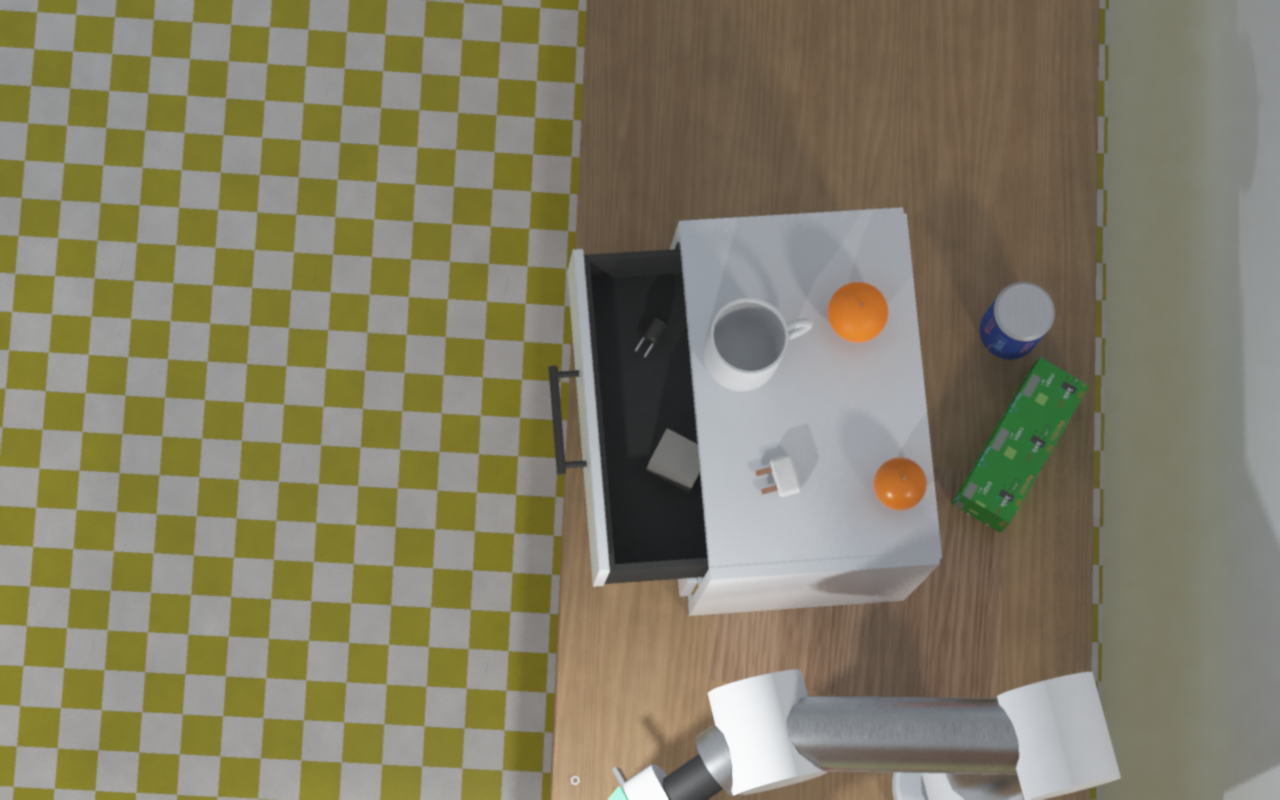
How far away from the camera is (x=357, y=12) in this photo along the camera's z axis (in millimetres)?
4916

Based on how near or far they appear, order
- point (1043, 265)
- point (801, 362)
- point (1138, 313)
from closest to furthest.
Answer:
point (801, 362) → point (1043, 265) → point (1138, 313)

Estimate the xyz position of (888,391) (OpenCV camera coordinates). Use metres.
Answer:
(0.286, -0.010, 3.908)

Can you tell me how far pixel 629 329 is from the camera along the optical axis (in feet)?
13.209

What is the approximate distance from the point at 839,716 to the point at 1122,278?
4.214 feet

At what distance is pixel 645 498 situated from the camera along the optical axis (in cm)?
398.4

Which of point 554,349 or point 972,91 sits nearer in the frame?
point 972,91

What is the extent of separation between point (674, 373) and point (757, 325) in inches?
6.10

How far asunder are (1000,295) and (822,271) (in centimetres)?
28.6

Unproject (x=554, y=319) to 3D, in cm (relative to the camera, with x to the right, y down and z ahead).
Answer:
(-12.2, -11.5, 484.1)

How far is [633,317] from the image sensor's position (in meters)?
4.030

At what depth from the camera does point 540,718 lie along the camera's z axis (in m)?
4.717

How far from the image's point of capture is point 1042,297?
410.9cm

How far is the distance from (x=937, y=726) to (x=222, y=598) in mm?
1375

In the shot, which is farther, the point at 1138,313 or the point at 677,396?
the point at 1138,313

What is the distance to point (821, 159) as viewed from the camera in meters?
4.240

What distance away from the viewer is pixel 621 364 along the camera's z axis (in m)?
4.016
